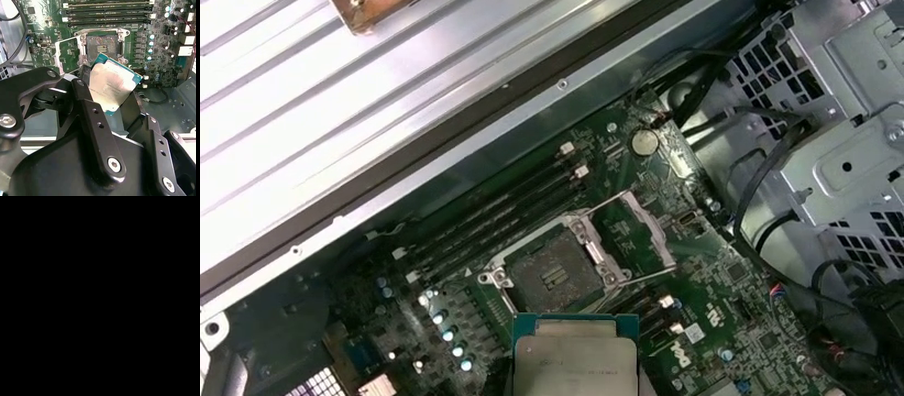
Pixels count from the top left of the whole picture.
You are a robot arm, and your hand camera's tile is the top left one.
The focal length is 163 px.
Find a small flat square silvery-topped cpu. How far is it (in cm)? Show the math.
Position in the image: (113, 87)
Edge pixels: (90, 73), (127, 97)
Apparent size = √((127 − 90)² + (97 − 73)²) = 44 px
Actual size ≈ 4.2 cm
Distance = focal length × actual size ÷ apparent size = 163 × 4.2 ÷ 44 = 15.6 cm
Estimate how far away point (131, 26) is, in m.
0.290
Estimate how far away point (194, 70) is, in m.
0.288
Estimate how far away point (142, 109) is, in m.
0.131
